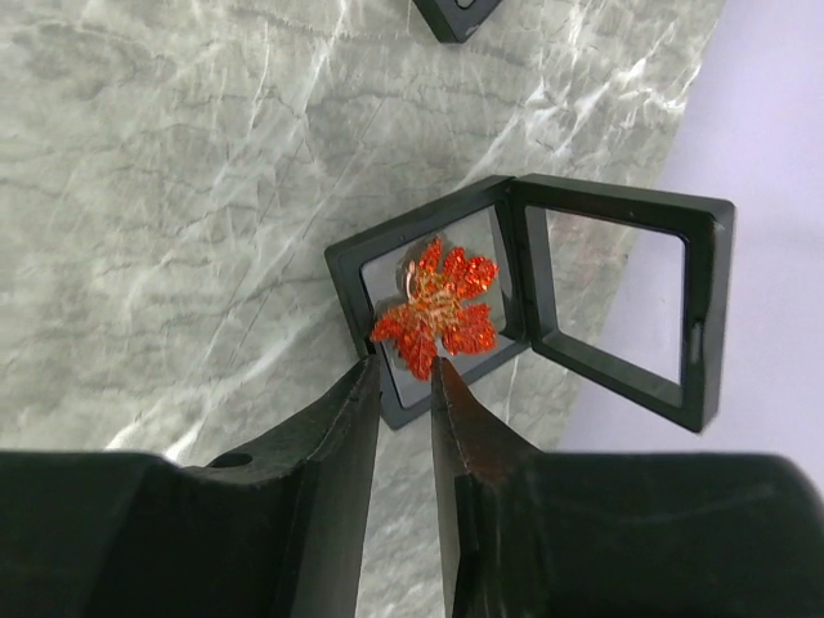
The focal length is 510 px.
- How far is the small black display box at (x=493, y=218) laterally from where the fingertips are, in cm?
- right: 2.9 cm
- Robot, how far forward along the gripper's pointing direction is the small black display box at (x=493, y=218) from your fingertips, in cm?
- 5.1 cm
